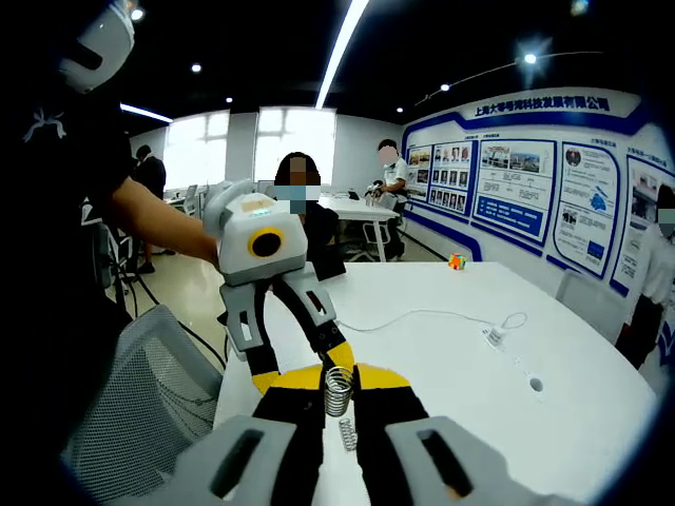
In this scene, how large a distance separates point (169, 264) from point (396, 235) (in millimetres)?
3125

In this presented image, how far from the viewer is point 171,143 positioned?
3.46 m

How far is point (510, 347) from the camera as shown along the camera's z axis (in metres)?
0.40

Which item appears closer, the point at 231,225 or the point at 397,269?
the point at 231,225

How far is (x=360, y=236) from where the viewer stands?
269.3 centimetres

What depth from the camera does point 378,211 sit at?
2292mm

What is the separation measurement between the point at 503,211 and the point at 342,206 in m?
1.90

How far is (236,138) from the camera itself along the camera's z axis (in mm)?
3847

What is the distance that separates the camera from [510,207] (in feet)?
6.12

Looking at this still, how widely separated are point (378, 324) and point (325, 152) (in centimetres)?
449.9

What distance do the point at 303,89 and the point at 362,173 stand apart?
2.23m

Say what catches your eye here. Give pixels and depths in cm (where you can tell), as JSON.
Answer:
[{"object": "long white table", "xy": [455, 365], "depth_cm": 36.9}, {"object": "mesh chair", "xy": [136, 401]}]

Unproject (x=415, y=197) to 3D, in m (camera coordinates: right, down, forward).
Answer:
(1.432, -1.231, 4.039)

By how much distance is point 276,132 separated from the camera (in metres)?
3.97

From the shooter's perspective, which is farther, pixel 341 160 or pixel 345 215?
pixel 341 160

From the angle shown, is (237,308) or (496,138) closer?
(237,308)

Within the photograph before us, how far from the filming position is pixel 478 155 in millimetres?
2248

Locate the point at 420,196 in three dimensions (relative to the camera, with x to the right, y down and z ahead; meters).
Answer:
(1.476, -1.204, 3.858)
